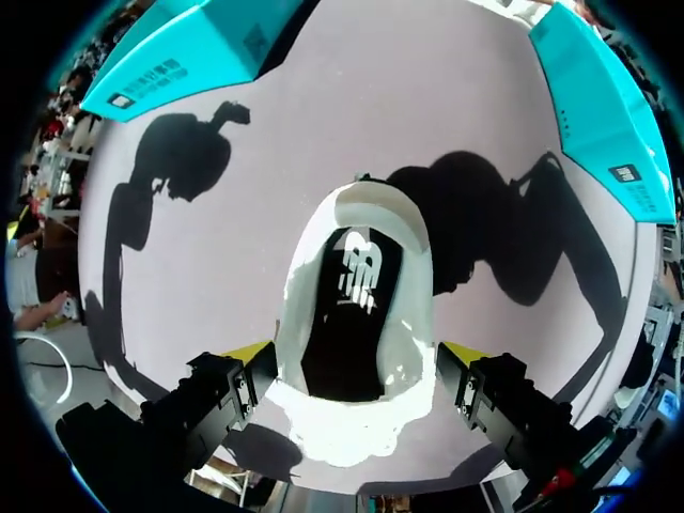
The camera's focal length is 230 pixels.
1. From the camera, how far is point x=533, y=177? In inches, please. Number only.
7.5
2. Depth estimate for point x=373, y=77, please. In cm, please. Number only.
18.4
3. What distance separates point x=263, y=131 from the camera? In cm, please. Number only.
19.5
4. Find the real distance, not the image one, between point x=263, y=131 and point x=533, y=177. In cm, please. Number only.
31.0
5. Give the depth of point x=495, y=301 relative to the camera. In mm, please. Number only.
209
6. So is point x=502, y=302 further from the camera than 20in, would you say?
No
